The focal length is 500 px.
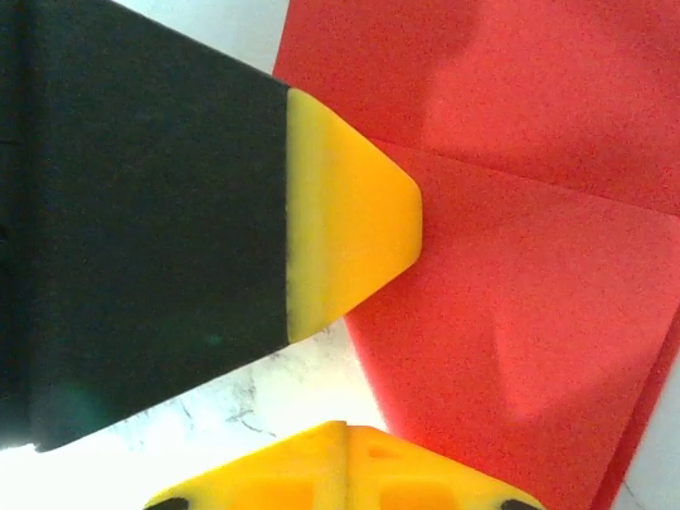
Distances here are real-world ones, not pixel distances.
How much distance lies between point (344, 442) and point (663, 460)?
50mm

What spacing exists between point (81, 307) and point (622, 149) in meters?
0.082

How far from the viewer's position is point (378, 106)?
0.344 ft

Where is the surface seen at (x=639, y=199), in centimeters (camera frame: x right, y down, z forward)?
(4.7, -0.9, 7.7)

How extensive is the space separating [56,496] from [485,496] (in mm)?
196

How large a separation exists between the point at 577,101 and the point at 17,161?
3.31 inches

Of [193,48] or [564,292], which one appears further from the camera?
[564,292]

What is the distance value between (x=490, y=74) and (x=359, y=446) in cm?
6.9

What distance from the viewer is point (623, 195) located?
79 millimetres

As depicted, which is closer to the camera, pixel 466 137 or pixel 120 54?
pixel 120 54

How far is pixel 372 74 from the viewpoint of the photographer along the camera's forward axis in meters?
0.106

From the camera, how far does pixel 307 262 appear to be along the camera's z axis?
6.9 centimetres

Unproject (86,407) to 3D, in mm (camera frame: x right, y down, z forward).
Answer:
(-32, 19, 61)

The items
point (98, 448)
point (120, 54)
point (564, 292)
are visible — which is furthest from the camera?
point (98, 448)

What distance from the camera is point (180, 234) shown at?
0.063 meters

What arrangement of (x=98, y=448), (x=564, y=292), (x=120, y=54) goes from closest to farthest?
(x=120, y=54) < (x=564, y=292) < (x=98, y=448)

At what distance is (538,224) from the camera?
86 mm

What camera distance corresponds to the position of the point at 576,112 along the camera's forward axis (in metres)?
0.082

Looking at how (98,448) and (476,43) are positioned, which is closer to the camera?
(476,43)

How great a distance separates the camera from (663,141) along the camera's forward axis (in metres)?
0.075

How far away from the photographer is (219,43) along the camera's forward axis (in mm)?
134

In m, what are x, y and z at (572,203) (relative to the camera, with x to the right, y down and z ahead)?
(0.039, -0.009, 0.083)

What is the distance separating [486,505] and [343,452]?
0.023 m
